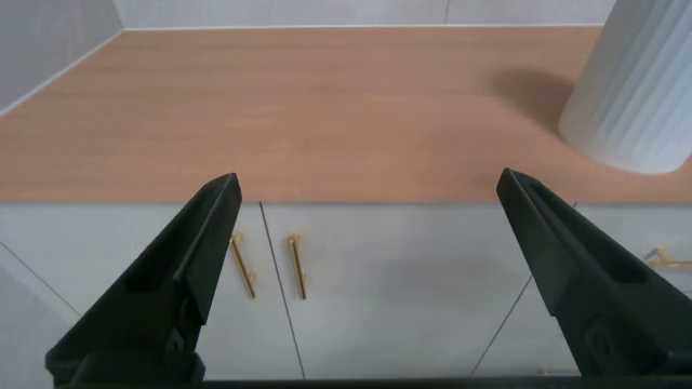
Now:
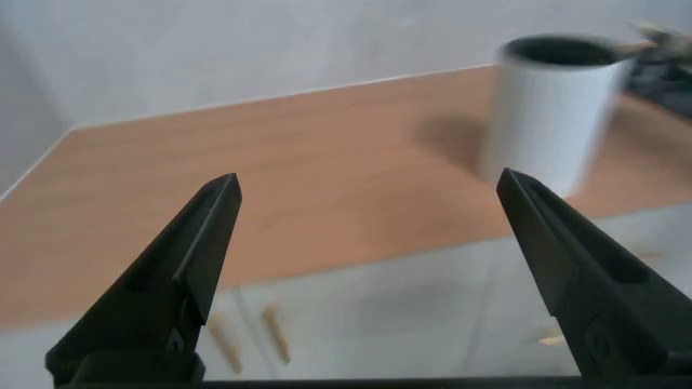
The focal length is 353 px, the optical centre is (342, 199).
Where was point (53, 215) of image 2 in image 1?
[91, 104]
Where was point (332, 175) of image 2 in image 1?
[386, 109]
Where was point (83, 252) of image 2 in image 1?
[112, 141]
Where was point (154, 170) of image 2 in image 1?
[197, 77]
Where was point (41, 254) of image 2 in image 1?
[72, 137]
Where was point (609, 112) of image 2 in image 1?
out of view
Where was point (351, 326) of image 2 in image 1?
[377, 277]
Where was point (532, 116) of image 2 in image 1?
[658, 56]
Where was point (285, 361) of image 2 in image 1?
[302, 296]
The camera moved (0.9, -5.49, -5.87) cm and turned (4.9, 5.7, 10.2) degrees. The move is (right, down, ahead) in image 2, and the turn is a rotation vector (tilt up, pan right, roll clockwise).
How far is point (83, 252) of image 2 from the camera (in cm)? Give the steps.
In image 1: (112, 141)
Lens distortion: small
Without the rotation = (112, 141) rotated by (-4.9, -5.7, -10.2) degrees = (55, 216)
Shift in y = 216 - 252 = -36 px
Pixels from centre = 216 - 199 = 17 px
Depth = (focal length × move down - pixels from centre × move ahead) / shift = (353 × (-5.49) - 17 × (-5.87)) / (-36) = (-1937.97 - (-99.79)) / (-36) = -1838.18 / (-36) = 51.1 cm
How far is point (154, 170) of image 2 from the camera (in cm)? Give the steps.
In image 1: (197, 77)
Lens distortion: small
Without the rotation = (197, 77) rotated by (-4.9, -5.7, -10.2) degrees = (141, 136)
Shift in y = 136 - 170 = -34 px
Pixels from centre = 136 - 199 = -63 px
Depth = (focal length × move down - pixels from centre × move ahead) / shift = (353 × (-5.49) - (-63) × (-5.87)) / (-34) = (-1937.97 - 369.81) / (-34) = -2307.78 / (-34) = 67.9 cm
